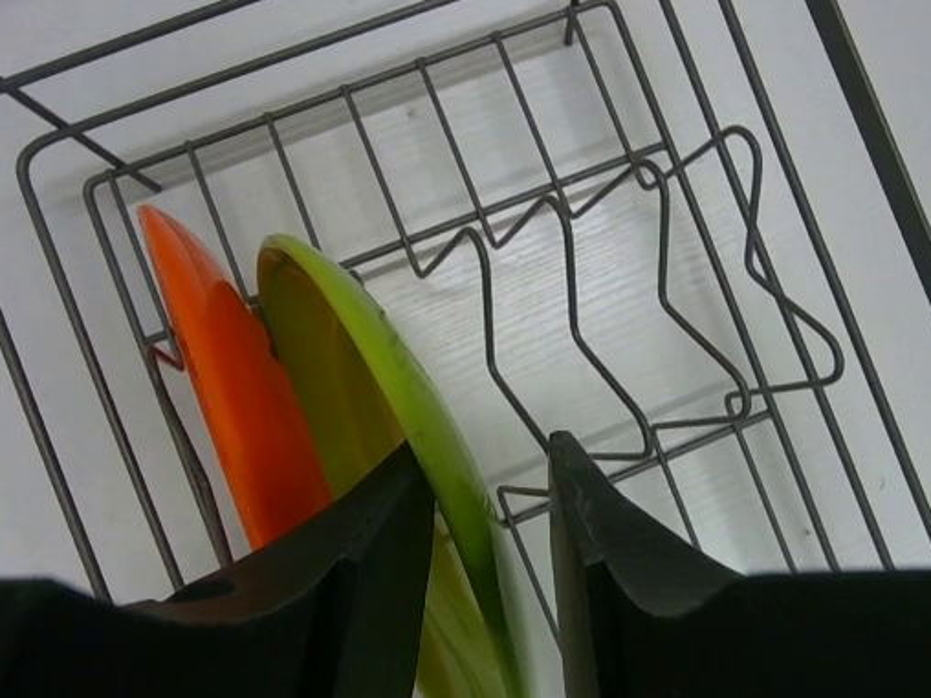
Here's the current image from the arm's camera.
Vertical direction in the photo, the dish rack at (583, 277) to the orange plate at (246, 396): down.
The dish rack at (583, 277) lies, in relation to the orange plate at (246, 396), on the right side of it in the image.
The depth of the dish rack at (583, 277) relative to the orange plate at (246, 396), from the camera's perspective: farther.
